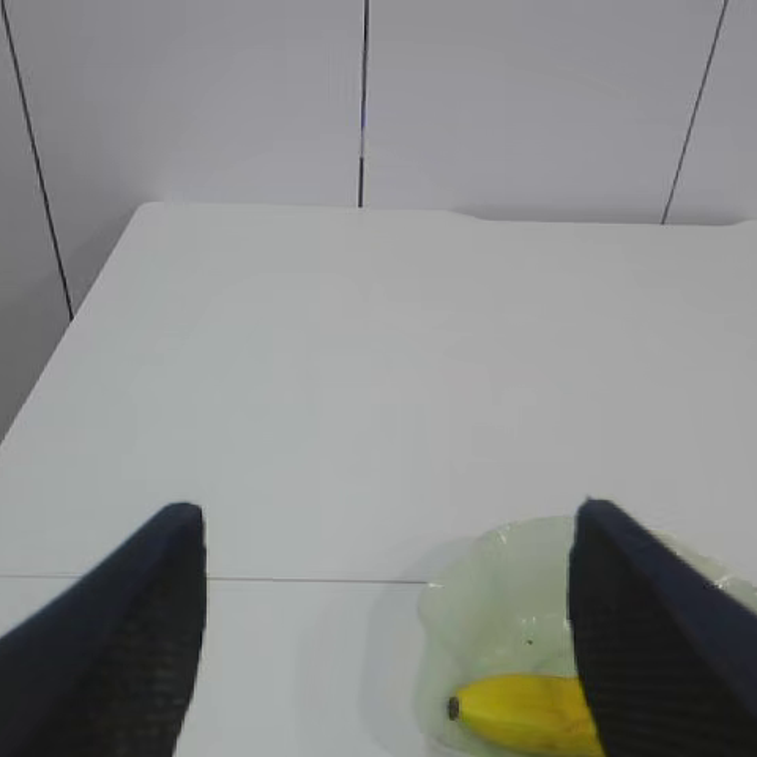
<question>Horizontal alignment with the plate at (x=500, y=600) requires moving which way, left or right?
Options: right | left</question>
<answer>right</answer>
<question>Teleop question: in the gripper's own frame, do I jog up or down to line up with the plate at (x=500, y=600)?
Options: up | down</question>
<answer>down</answer>
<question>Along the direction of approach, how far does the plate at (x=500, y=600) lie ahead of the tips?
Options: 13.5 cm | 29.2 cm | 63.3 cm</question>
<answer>29.2 cm</answer>
